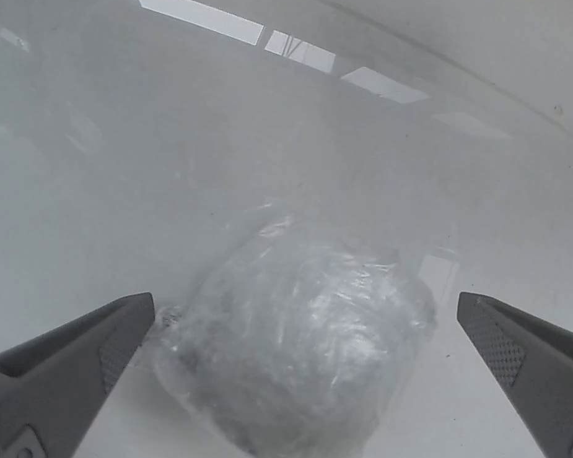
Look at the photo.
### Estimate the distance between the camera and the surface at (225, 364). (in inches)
Approximately 5.2 inches.

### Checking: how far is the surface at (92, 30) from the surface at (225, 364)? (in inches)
approx 5.6 inches

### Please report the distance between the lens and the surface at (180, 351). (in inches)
It's 5.0 inches away.

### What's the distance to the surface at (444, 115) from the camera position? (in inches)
Depth: 5.2 inches.

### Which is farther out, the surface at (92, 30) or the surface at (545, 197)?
The surface at (545, 197) lies farther out.

